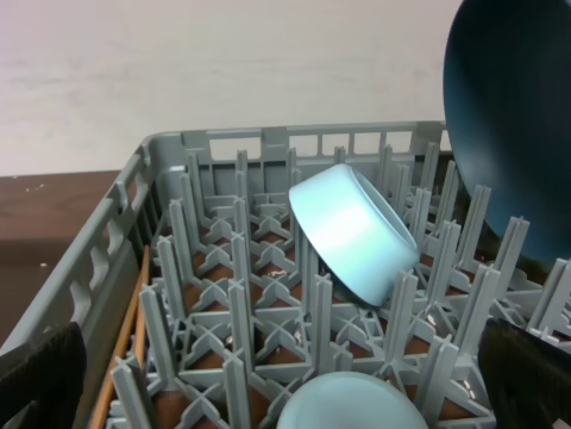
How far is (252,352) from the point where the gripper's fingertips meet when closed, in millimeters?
182

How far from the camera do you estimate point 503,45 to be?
0.31 meters

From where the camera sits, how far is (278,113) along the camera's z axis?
582 millimetres

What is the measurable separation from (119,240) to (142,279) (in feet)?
0.14

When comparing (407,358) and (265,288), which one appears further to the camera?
(265,288)

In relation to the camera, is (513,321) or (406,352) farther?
(513,321)

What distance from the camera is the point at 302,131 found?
1.515 ft

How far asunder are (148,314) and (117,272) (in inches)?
3.44

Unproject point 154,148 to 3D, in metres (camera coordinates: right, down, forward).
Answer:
(-0.150, -0.075, 0.438)

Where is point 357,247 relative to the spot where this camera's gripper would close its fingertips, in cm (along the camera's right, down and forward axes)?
(5.0, -1.2, 16.9)

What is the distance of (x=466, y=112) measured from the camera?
363 millimetres

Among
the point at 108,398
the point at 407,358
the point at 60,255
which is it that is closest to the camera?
the point at 108,398

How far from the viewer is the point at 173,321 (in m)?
0.31

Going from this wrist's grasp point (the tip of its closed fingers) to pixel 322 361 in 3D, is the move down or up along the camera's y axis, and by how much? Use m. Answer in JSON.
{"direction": "down", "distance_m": 0.068}

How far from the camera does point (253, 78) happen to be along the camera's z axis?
1.817 feet

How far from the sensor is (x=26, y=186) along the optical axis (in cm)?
55.5

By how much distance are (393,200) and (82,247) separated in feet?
1.11

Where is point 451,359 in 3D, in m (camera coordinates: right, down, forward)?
(0.083, 0.072, 0.193)

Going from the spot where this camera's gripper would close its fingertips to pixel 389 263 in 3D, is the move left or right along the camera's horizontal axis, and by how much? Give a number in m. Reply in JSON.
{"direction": "right", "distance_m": 0.073}

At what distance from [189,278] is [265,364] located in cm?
11.5

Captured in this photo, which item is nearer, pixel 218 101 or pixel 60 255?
pixel 60 255

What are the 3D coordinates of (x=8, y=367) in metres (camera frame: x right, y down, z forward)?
(-0.050, 0.028, 0.069)

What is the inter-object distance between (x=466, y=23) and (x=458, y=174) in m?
0.14

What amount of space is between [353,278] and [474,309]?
80 mm

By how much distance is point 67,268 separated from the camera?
236mm

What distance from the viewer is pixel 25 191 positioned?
0.54 meters

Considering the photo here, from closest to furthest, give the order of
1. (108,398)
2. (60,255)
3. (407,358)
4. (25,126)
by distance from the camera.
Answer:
1. (108,398)
2. (407,358)
3. (60,255)
4. (25,126)
